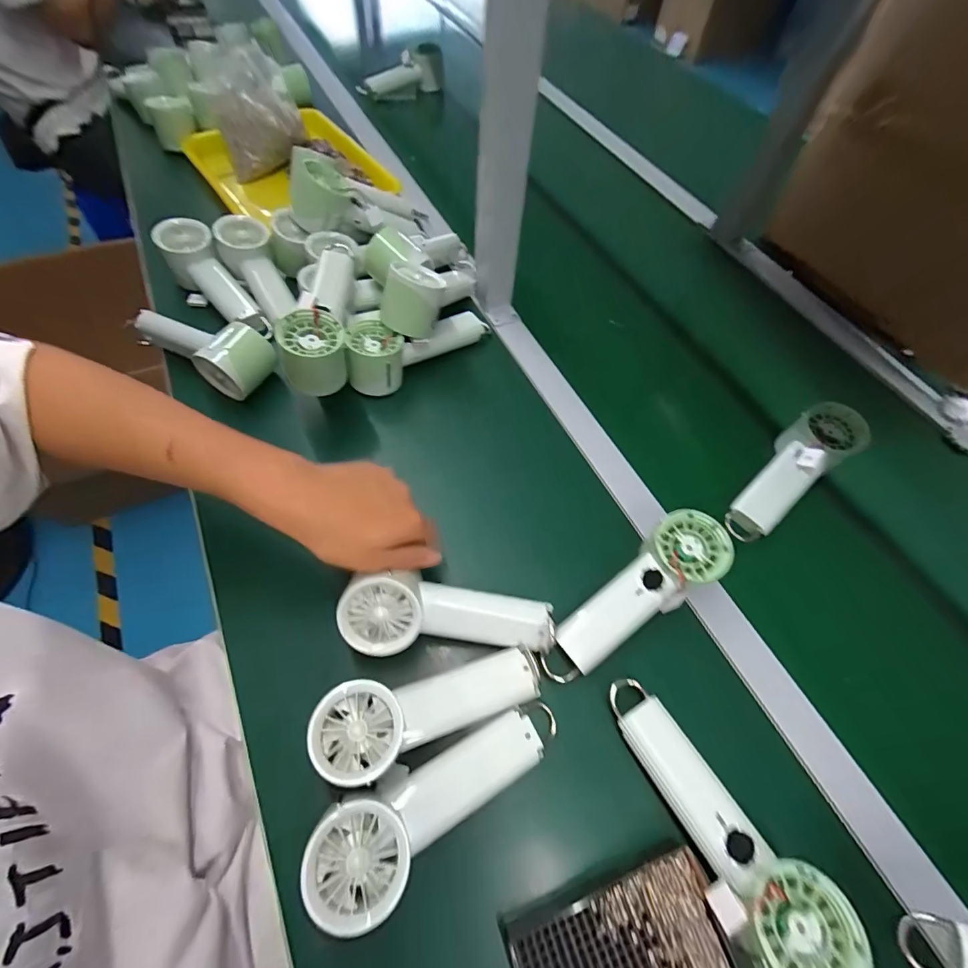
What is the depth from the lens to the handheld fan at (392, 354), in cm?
53.0
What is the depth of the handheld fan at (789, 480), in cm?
47.7
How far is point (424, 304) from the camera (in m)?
0.504
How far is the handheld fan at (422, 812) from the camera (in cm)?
31.9
